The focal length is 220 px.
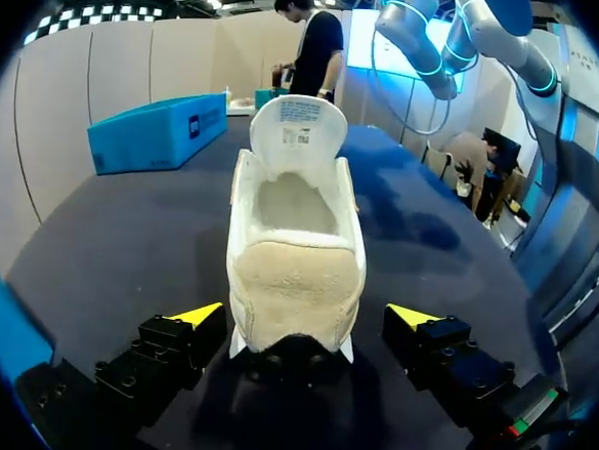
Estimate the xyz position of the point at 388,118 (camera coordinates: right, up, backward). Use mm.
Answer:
(893, 1080, -1870)

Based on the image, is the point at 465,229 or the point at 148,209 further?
the point at 465,229

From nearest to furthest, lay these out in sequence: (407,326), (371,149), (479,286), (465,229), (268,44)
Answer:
(407,326) → (479,286) → (465,229) → (371,149) → (268,44)

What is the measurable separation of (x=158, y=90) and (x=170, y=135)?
2.34 metres

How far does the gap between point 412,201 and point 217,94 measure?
0.60 m

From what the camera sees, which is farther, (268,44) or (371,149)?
(268,44)

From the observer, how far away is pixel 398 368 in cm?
13.6

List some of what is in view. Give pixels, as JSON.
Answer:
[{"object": "shoe", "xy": [296, 252]}]

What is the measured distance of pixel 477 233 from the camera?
0.30m

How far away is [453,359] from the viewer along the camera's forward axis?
0.152 feet

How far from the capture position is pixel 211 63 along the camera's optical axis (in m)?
1.92

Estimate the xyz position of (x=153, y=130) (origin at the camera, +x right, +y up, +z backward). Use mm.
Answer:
(-304, 194, -341)

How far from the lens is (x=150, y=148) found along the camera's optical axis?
364mm

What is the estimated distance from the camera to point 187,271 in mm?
203

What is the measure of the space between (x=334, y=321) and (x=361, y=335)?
10.5 cm

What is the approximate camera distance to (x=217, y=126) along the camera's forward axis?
0.59 meters

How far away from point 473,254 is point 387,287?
0.607 feet

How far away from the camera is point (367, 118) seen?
190.0 centimetres
